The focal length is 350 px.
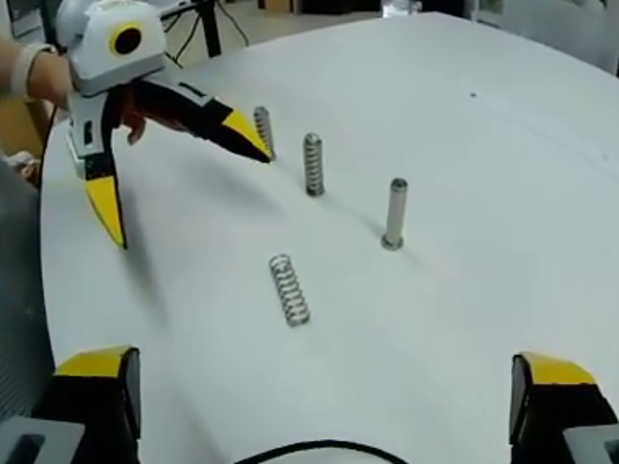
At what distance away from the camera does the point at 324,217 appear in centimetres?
28.7

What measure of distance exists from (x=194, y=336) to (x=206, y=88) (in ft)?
1.456

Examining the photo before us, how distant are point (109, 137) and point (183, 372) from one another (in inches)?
7.01

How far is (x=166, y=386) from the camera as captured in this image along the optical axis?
0.189 m

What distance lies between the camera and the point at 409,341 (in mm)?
203

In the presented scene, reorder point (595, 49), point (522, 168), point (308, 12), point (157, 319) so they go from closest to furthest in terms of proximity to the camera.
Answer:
point (157, 319) → point (522, 168) → point (595, 49) → point (308, 12)

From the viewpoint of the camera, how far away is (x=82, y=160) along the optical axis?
195mm

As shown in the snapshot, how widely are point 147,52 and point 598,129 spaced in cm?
60.1

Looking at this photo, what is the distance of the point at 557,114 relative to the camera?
40.9 centimetres

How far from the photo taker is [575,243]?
0.240m

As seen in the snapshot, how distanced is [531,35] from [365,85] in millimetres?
834

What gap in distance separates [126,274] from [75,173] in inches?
8.85

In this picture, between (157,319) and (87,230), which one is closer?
(157,319)

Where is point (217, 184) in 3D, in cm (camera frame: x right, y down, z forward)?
(-9.1, -4.6, 32.9)

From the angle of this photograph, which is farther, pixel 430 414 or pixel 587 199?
pixel 587 199

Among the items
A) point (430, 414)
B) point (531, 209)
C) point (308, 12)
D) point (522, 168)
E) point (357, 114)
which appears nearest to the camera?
point (430, 414)

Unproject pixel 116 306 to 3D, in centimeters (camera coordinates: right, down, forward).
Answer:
(-14.9, 6.0, 23.3)

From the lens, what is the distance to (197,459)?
15.7cm

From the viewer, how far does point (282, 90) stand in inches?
18.97

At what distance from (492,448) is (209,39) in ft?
3.039

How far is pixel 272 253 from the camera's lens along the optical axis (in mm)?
263

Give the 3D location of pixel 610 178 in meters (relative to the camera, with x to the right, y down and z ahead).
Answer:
(0.366, -0.057, 0.298)

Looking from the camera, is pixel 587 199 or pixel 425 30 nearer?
pixel 587 199
